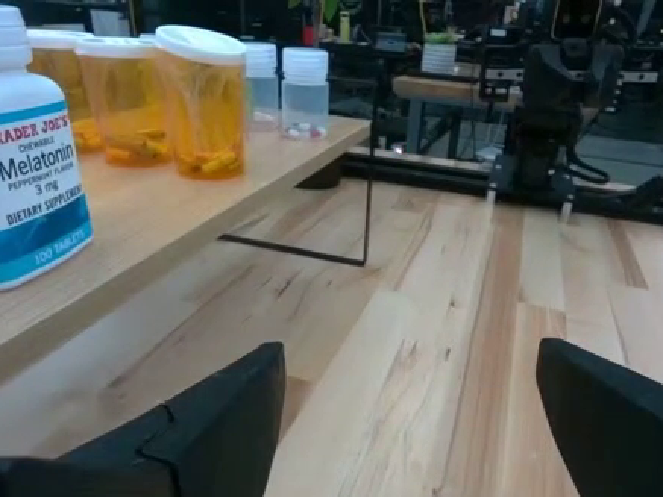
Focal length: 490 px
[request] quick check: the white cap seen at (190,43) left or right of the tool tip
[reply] left
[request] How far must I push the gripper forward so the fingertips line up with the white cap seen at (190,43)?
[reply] 17.0 centimetres
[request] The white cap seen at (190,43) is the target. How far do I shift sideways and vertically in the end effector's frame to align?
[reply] left 9.8 centimetres, up 8.2 centimetres
